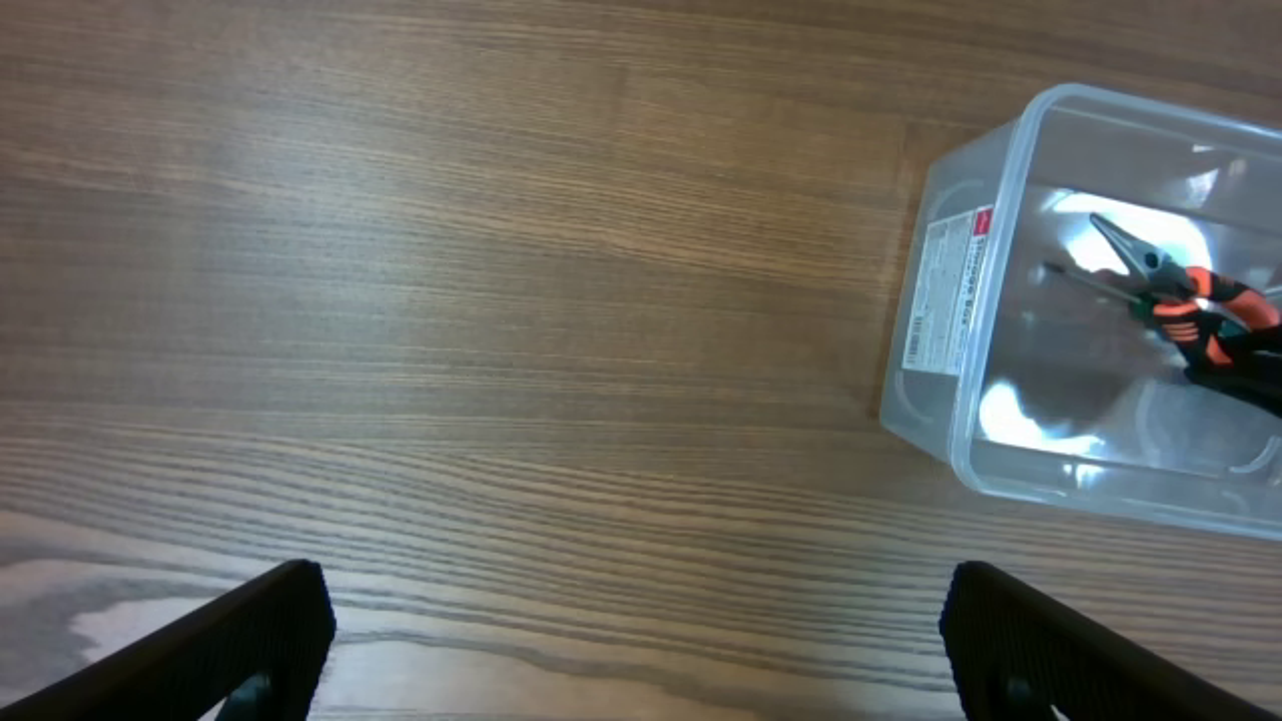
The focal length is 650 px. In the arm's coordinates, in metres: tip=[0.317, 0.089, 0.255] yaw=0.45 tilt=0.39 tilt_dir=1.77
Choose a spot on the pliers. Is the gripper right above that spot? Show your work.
Pliers: pixel (1192, 303)
Spot straight below the gripper: (590, 383)
Gap right in the image ≈ 0.353 m
Gap up in the image ≈ 0.050 m
Image right, in the arm's axes = (cos(yaw), sin(yaw)) = (cos(0.45), sin(0.45)) = (0.900, 0.435)
Image up, in the arm's axes = (-sin(yaw), cos(yaw)) = (-0.435, 0.900)
Move = gap right * image right + gap up * image up = 0.353 * (0.900, 0.435) + 0.050 * (-0.435, 0.900) = (0.296, 0.199) m
New position = tip + move = (0.317, 0.089) + (0.296, 0.199) = (0.613, 0.288) m
Distance to move = sqrt(0.296^2 + 0.199^2) = 0.357 m
Lined up (within 0.02 m)? 0.357 >= 0.02, so no
